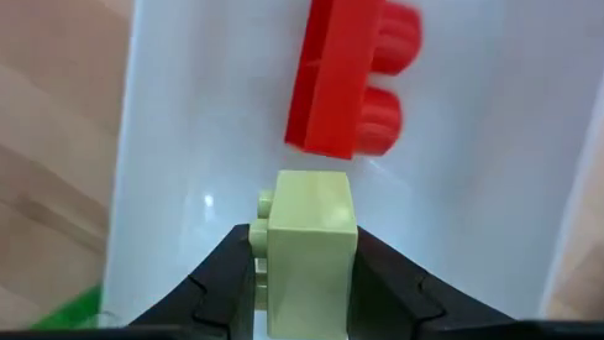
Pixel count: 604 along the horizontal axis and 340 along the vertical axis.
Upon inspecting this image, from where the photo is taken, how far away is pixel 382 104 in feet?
0.513

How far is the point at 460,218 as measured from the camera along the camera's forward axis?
0.196 m

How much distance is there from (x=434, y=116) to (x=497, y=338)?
0.153 metres

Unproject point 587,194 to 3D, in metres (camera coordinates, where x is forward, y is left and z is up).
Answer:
(0.203, -0.135, -0.012)

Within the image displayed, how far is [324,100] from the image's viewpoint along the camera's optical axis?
0.473 feet

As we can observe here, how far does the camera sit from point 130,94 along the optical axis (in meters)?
0.168

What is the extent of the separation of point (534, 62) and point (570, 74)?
18 mm

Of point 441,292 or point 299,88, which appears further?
point 299,88

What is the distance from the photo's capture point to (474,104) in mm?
190

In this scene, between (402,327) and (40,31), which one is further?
(40,31)

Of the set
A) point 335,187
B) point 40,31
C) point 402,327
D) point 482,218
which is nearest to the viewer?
point 402,327

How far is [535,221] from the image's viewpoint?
201mm

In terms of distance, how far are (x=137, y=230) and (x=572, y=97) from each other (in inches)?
8.17

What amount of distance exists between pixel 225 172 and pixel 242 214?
0.021 metres

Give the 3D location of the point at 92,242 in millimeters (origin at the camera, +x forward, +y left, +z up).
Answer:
(174, 96, -33)

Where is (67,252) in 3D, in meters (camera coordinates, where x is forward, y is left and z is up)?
(0.173, 0.107, -0.038)

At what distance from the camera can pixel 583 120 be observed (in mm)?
198

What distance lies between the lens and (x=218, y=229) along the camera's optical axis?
180 millimetres

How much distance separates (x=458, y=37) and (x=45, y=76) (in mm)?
181

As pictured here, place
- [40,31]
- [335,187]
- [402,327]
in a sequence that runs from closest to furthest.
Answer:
[402,327], [335,187], [40,31]

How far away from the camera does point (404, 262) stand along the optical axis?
8.5 centimetres

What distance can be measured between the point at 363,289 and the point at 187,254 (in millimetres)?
115

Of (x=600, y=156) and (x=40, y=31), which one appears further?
(x=600, y=156)
